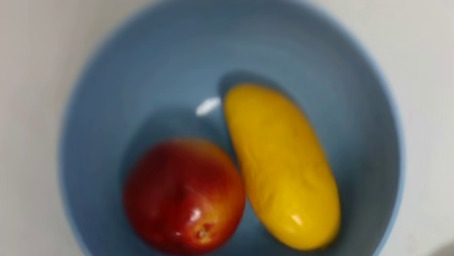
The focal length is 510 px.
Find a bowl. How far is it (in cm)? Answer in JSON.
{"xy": [153, 87], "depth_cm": 34.2}
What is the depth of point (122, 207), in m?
0.343
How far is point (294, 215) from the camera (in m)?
0.315
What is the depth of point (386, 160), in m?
0.306
